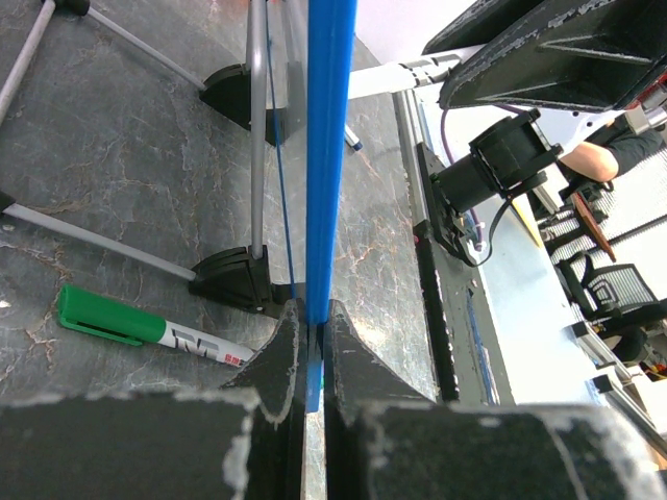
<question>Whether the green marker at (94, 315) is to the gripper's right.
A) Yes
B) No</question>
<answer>B</answer>
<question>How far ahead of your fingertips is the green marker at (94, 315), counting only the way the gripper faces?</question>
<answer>1.0 cm</answer>
